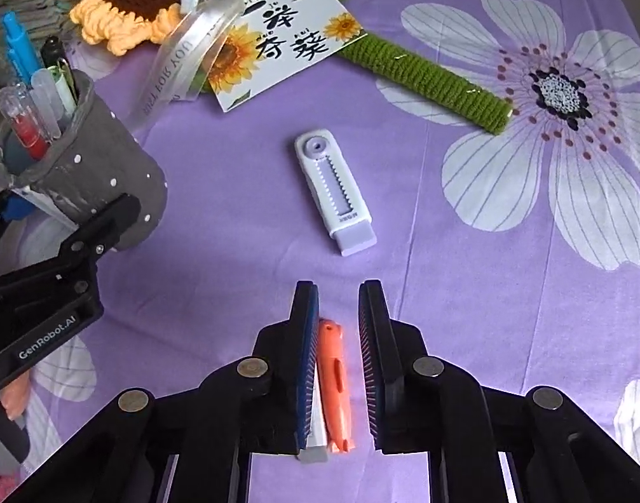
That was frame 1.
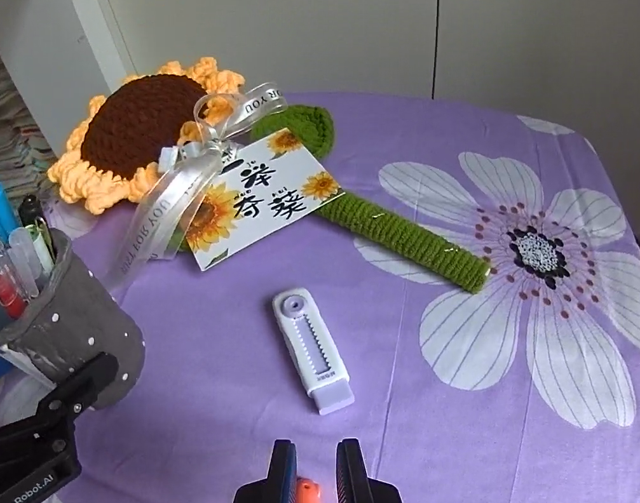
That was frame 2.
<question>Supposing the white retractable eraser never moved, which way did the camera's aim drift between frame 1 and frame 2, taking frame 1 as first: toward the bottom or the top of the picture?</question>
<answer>The top</answer>
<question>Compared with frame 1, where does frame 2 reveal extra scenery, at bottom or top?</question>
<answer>Top</answer>
